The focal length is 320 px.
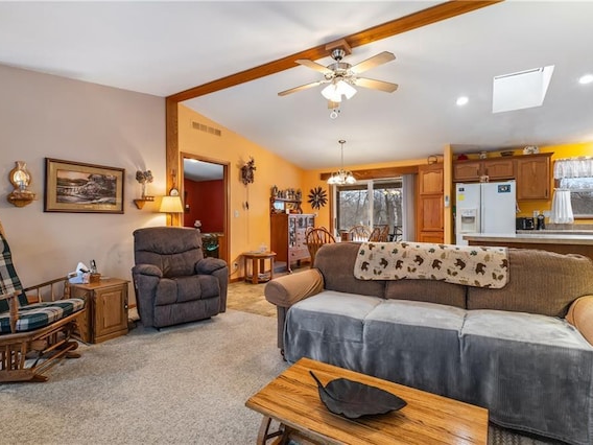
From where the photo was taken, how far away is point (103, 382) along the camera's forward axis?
7.34 feet

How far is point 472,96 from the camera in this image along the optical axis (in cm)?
412

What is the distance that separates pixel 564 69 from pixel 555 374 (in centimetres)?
341

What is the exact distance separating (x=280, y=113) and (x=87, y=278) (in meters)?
3.33

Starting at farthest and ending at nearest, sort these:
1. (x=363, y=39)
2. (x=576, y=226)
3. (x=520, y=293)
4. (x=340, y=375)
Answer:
(x=576, y=226)
(x=363, y=39)
(x=520, y=293)
(x=340, y=375)

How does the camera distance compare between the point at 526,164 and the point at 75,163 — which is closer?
the point at 75,163

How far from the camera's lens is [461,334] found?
1.86 meters

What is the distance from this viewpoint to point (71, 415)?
1871 mm

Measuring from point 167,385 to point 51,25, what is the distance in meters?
2.92

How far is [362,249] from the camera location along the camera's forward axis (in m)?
2.86

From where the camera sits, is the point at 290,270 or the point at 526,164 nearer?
the point at 526,164

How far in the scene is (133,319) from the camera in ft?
11.8

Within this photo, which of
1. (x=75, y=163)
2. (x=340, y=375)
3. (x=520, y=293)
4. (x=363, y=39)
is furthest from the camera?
(x=75, y=163)

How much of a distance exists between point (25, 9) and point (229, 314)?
326 centimetres

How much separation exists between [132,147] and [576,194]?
6.85 metres

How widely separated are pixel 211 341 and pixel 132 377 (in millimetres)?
788

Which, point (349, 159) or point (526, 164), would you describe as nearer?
point (526, 164)

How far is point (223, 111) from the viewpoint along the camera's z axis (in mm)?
4922

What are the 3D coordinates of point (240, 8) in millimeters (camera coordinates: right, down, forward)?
(-444, -1694, 2548)

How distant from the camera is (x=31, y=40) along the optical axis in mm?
2711

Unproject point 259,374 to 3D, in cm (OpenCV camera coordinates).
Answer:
(-27, 111, 235)

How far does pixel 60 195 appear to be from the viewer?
3444mm

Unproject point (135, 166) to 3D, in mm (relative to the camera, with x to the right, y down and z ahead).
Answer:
(-2107, -730, 4185)
